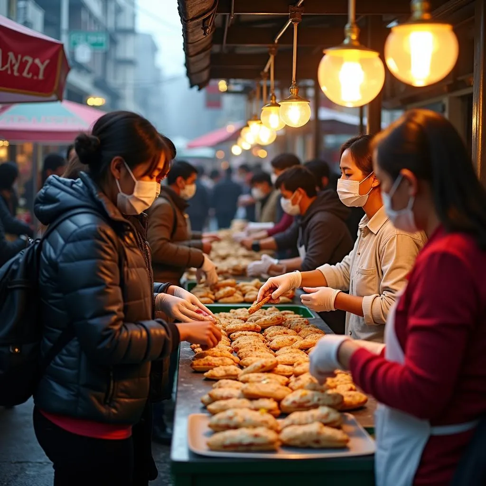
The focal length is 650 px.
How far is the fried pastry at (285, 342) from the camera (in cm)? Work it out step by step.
Edge pixels: (269, 347), (301, 336)
Actual span ≈ 19.7 cm
Span in the image = √((301 - 269)² + (347 - 336)²) = 34 px
Distance from the camera = focal length · actual span / span in the image = 650 · 19.7 / 34 = 376.6 cm
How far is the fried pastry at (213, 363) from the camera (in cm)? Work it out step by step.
Edge pixels: (191, 367), (230, 358)
Actual span ≈ 21.0 cm
Span in the image = √((230 - 191)² + (367 - 358)²) = 40 px
Distance from the camera = focal length · actual span / span in the image = 650 · 21.0 / 40 = 341.2 cm
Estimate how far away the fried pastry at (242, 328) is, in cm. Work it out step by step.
Edge pixels: (224, 329), (260, 326)
Actual span ≈ 23.5 cm
Span in the image = √((260 - 224)² + (329 - 326)²) = 36 px
Distance from the camera = focal length · actual span / span in the image = 650 · 23.5 / 36 = 424.3 cm
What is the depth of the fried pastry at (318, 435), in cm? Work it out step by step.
Edge pixels: (279, 435), (347, 435)
Actual span ≈ 25.4 cm
Span in the image = 347 - 279 = 68 px
Distance from the camera = focal length · actual span / span in the image = 650 · 25.4 / 68 = 242.8 cm
